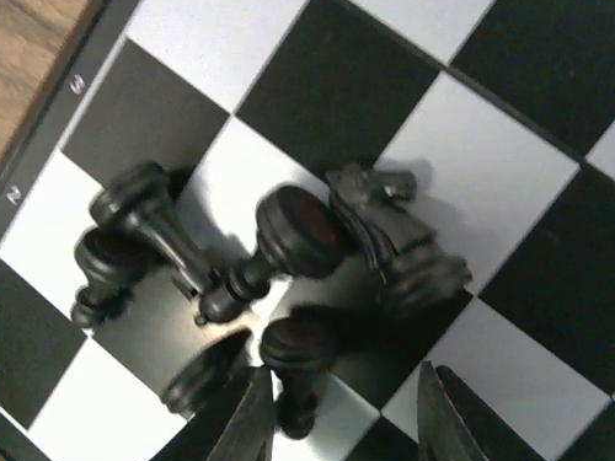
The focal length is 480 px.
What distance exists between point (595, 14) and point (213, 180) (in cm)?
8.2

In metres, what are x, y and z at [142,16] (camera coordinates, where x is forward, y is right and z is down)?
(0.108, -0.037, -0.048)

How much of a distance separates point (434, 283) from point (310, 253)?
2.2 centimetres

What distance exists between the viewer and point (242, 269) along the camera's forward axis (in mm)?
96

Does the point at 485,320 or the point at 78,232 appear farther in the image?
the point at 78,232

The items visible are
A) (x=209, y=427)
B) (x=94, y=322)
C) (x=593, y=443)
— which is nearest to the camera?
(x=209, y=427)

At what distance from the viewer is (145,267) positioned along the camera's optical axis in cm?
10.4

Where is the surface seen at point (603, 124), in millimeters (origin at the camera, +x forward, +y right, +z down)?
(85, 55, -20)

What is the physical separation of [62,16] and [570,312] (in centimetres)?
14.5

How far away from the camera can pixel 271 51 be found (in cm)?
10.1

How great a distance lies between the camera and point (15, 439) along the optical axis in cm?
12.6

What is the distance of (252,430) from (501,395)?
0.160ft

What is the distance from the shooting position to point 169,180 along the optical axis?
4.11 inches

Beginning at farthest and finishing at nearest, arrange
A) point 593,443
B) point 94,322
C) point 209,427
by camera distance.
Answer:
point 94,322 → point 593,443 → point 209,427

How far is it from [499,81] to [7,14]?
0.133 meters

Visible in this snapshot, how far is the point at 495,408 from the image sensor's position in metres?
0.094

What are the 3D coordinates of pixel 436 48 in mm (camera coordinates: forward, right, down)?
(92, 25, -36)

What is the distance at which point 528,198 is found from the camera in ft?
0.292

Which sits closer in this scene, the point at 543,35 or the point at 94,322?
the point at 543,35

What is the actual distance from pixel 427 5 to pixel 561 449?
91 mm

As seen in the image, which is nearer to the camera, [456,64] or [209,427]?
[209,427]

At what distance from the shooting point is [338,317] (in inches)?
3.97

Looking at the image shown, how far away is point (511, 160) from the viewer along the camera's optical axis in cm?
8.9
